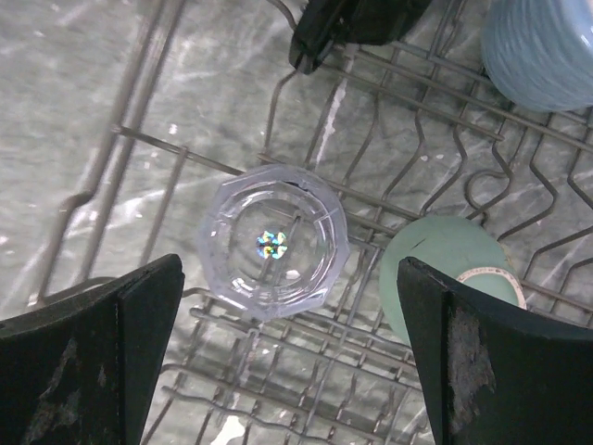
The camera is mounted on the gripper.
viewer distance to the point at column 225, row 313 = 258 millimetres
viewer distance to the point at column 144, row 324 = 111 millimetres
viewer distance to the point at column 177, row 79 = 245 millimetres
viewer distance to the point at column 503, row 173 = 248 millimetres
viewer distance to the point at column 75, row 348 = 76 millimetres
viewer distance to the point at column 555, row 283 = 259 millimetres
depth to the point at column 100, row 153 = 248 millimetres
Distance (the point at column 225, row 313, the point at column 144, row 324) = 151 millimetres
